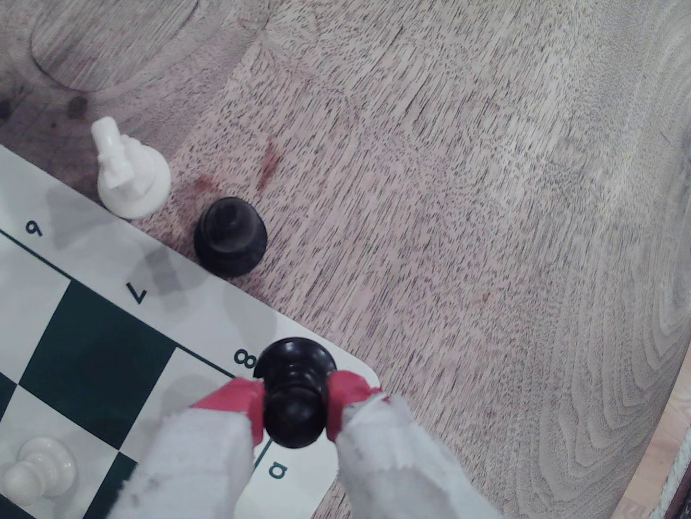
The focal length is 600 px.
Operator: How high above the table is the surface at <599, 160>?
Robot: 0 millimetres
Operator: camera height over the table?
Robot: 168 millimetres
